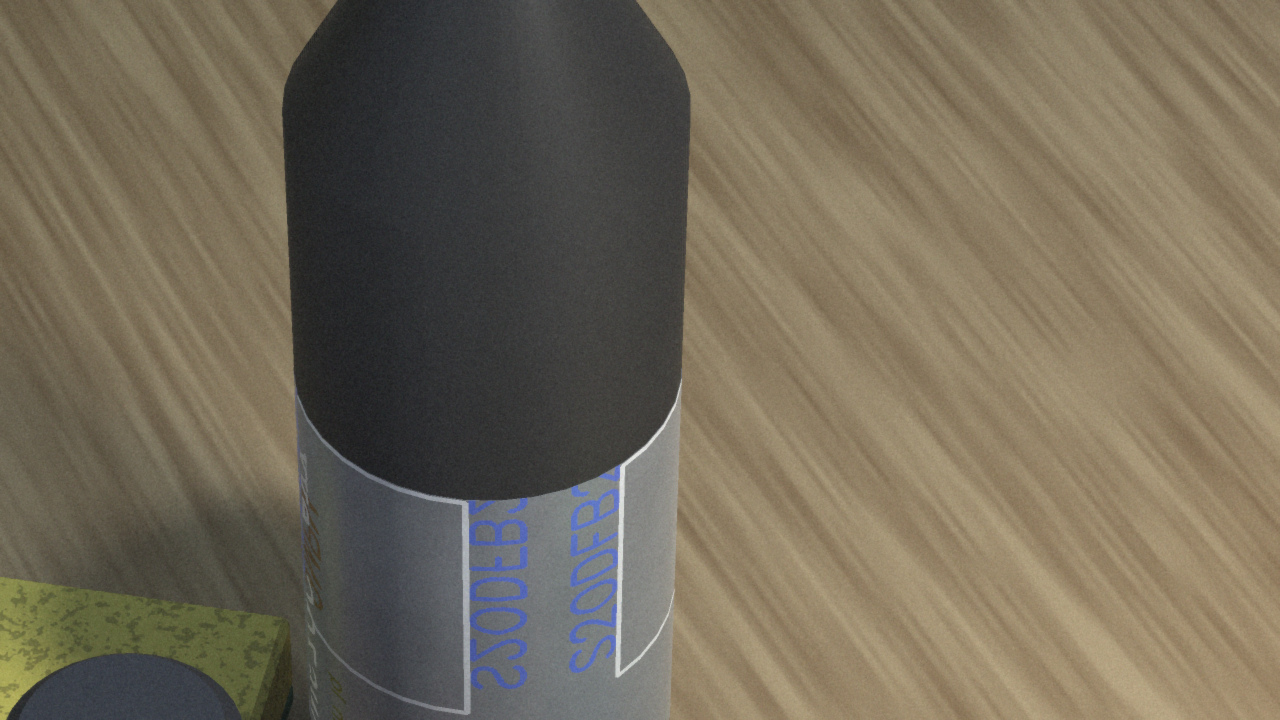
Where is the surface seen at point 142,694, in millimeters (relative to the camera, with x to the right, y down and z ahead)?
(-108, 72, 995)

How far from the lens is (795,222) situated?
1.309 meters

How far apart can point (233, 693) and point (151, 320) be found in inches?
6.77

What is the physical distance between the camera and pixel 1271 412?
1.256 m

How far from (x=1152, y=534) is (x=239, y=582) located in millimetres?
242

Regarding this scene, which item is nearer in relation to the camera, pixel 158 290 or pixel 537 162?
pixel 537 162

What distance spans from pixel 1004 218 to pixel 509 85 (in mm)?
387

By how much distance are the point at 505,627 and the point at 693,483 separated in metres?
0.201

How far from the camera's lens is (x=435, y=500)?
1.012 m

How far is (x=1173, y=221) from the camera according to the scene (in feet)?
4.304

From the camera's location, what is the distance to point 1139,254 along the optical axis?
130.2cm

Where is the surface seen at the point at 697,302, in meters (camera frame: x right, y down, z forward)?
(0.016, -0.016, 1.284)

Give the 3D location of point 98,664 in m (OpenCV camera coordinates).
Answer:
(-0.118, 0.066, 1.001)

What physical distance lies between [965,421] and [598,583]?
9.27 inches

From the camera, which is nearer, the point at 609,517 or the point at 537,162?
the point at 537,162

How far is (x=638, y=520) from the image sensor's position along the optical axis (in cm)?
103.8

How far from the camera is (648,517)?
1.042 m

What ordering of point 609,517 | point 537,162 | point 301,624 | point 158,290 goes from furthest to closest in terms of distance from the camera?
1. point 158,290
2. point 301,624
3. point 609,517
4. point 537,162

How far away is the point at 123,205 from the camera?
4.292ft

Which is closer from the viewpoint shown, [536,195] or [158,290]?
[536,195]

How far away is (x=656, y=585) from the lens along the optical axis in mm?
1064

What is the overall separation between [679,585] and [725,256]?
0.422 ft

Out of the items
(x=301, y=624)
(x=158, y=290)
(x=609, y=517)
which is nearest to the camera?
(x=609, y=517)
